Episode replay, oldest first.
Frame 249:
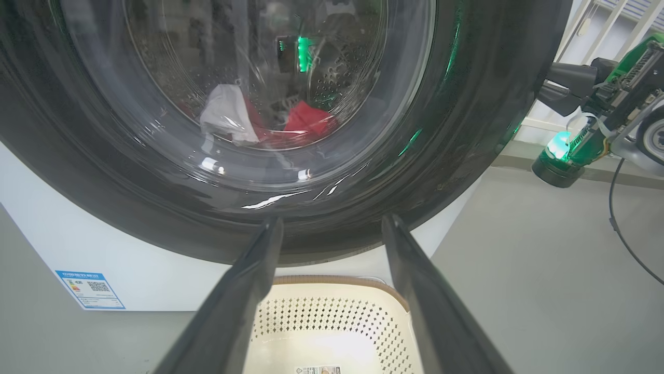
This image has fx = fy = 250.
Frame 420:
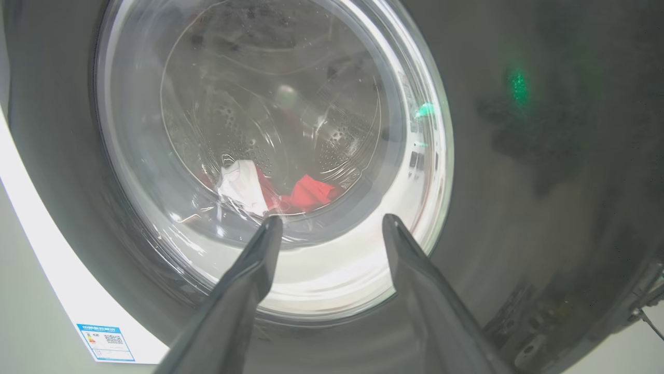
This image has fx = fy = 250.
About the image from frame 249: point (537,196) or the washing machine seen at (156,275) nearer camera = washing machine seen at (156,275)
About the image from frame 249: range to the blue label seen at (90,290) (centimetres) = 39.9
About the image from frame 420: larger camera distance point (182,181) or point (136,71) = point (182,181)
